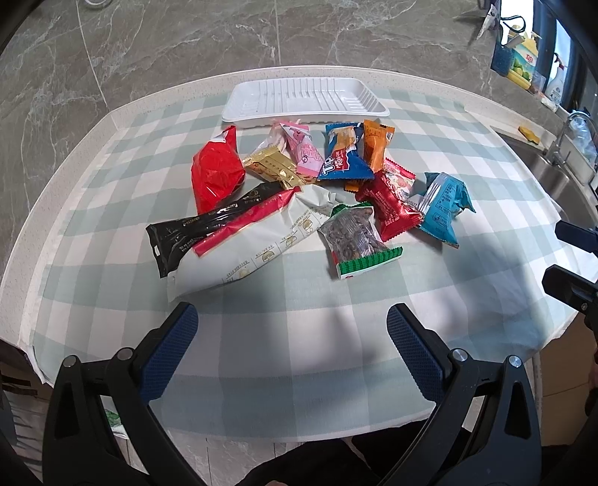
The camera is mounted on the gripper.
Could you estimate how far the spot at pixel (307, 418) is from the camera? 6.0 in
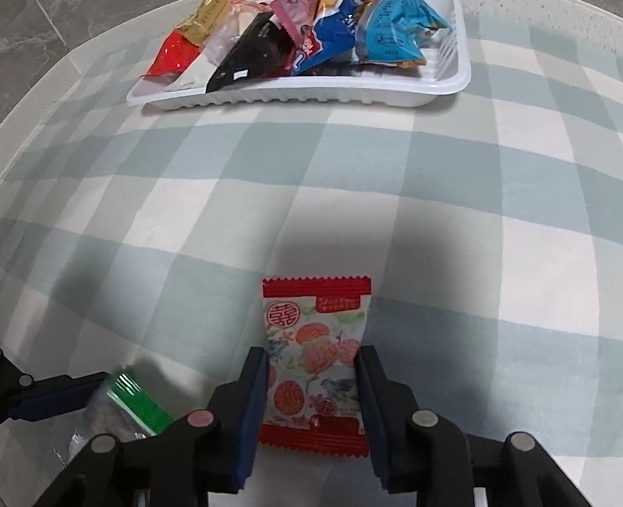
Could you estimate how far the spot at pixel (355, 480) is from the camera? 4.2 in
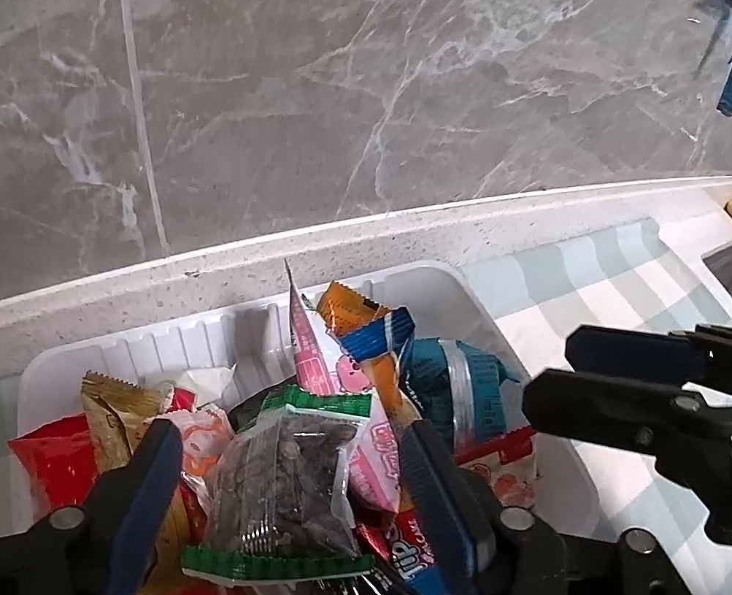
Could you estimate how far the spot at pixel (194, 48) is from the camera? 7.2 in
